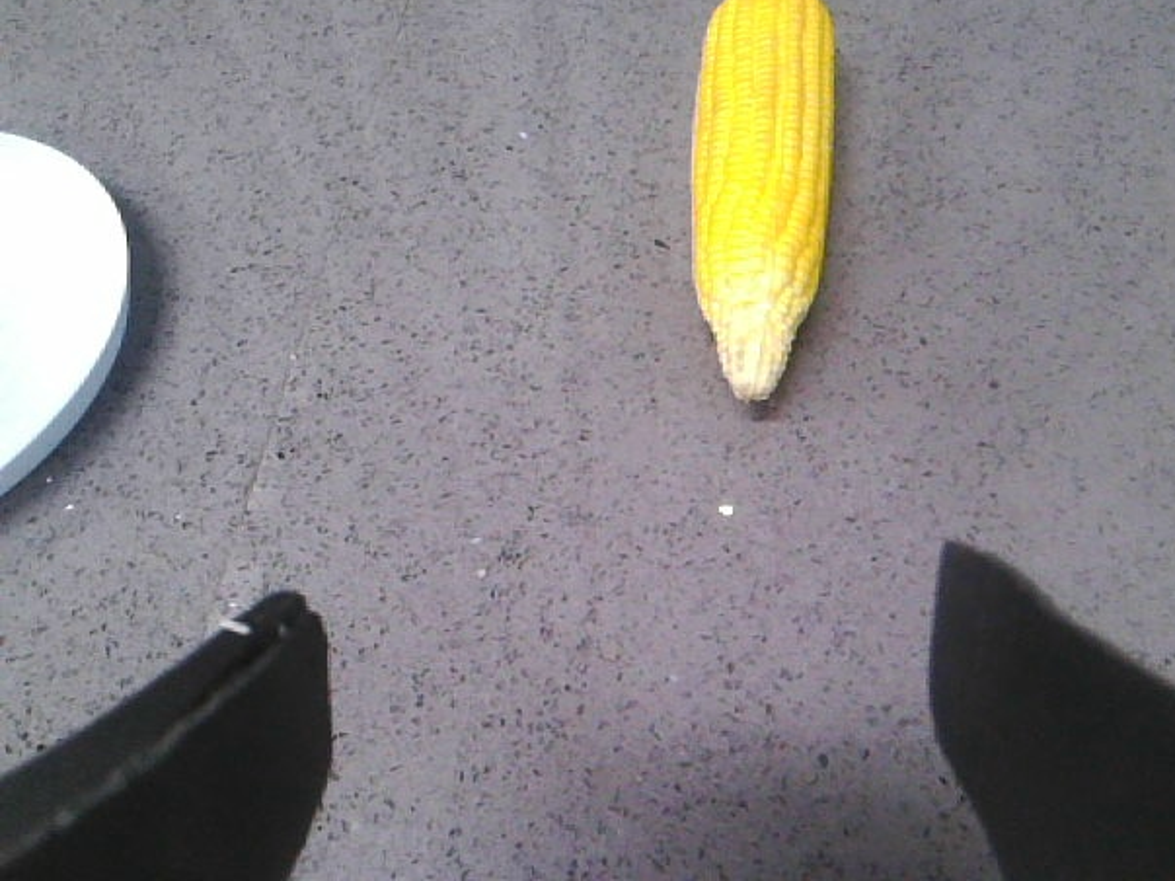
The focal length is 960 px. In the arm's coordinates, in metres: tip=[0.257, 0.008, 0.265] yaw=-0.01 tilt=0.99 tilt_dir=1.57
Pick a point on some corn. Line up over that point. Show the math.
Corn: pixel (768, 53)
Where the gripper would land: (661, 880)
Error right in the picture ≈ 0.050 m
Error up in the picture ≈ 0.258 m
Picture right, in the arm's axes = (cos(yaw), sin(yaw)) = (cos(-0.01), sin(-0.01)) = (1.000, -0.010)
Picture up, in the arm's axes = (-sin(yaw), cos(yaw)) = (0.010, 1.000)
Move = error right × picture right + error up × picture up = 0.050 × (1.000, -0.010) + 0.258 × (0.010, 1.000) = (0.053, 0.258) m
New position = tip + move = (0.257, 0.008) + (0.053, 0.258) = (0.310, 0.266) m
Distance to move = √(0.053² + 0.258²) = 0.263 m
Lined up before the move (within 0.02 m)? 0.263 ≥ 0.02, so no
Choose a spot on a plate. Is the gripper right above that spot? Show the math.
Plate: pixel (63, 232)
Where the gripper would land: (661, 880)
Error right in the picture ≈ -0.206 m
Error up in the picture ≈ 0.211 m
Picture right, in the arm's axes = (cos(yaw), sin(yaw)) = (cos(-0.01), sin(-0.01)) = (1.000, -0.010)
Picture up, in the arm's axes = (-sin(yaw), cos(yaw)) = (0.010, 1.000)
Move = error right × picture right + error up × picture up = -0.206 × (1.000, -0.010) + 0.211 × (0.010, 1.000) = (-0.204, 0.213) m
New position = tip + move = (0.257, 0.008) + (-0.204, 0.213) = (0.053, 0.221) m
Distance to move = √((-0.204)² + 0.213²) = 0.295 m
Lined up (within 0.02 m)? 0.295 ≥ 0.02, so no
